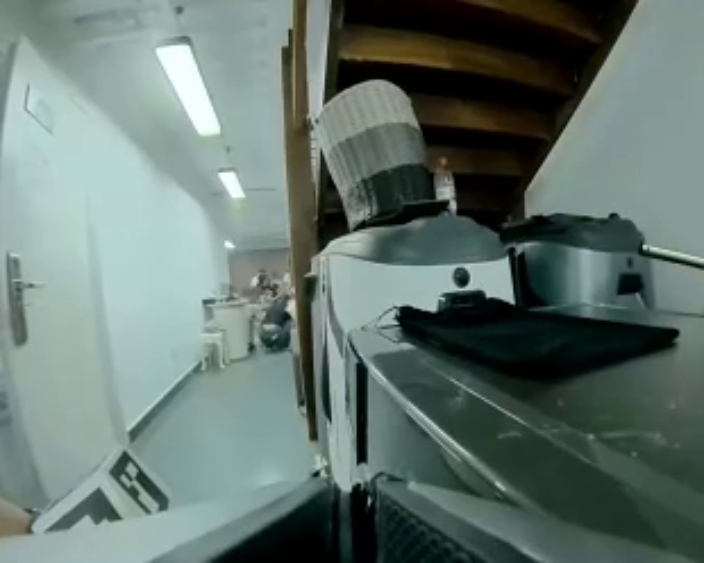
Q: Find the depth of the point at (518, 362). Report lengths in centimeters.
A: 26.6
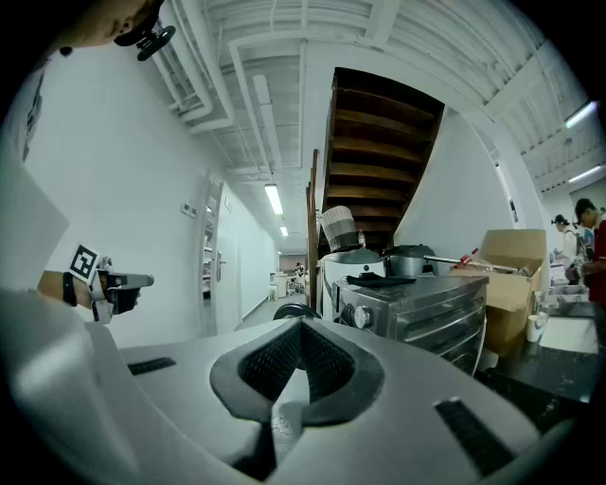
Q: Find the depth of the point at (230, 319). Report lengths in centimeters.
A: 173.3
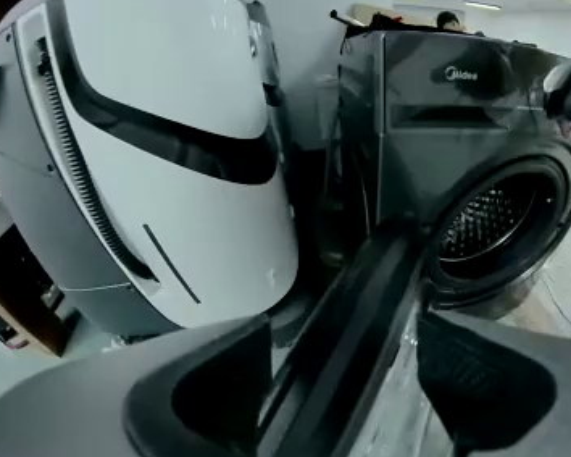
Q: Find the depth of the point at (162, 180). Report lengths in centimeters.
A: 42.0
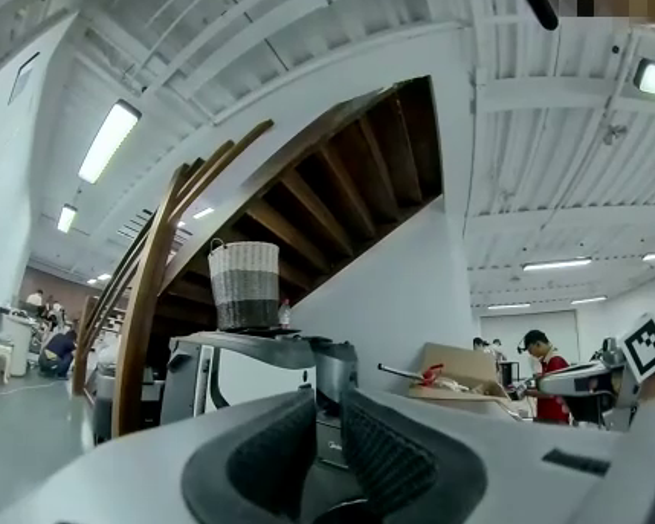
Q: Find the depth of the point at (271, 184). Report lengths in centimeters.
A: 123.8
